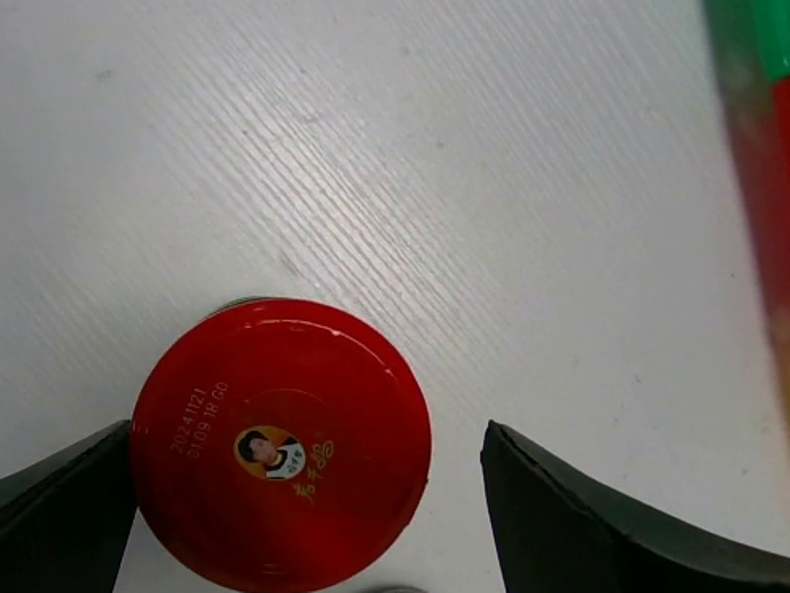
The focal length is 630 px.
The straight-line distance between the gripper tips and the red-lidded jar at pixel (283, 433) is 0.022 m.
